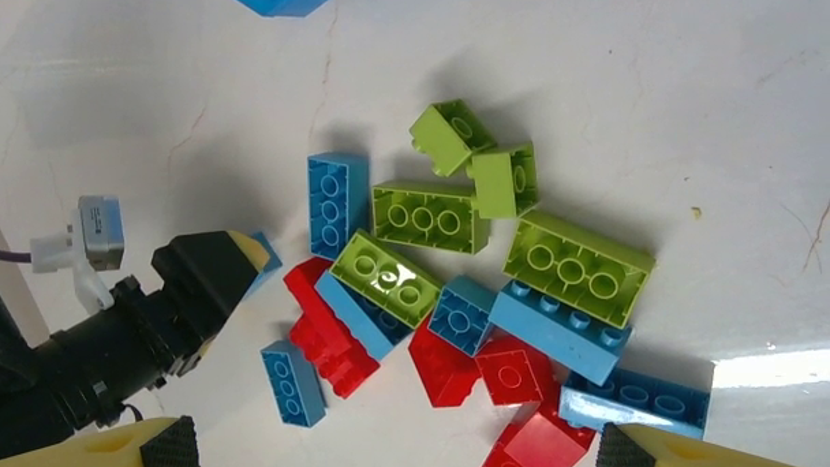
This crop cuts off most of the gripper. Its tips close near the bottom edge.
Query: If you want to line up with the light blue brick seen at (631, 396), is it a left or a right move?
Result: Right.
Query: Is the green brick seen at (564, 260) positioned less than 39 cm from the arm's fingertips?
Result: Yes.
Query: Would moving the gripper 6.5 cm in its pointing direction leave it still before the light blue brick seen at (631, 396)?
Result: Yes.
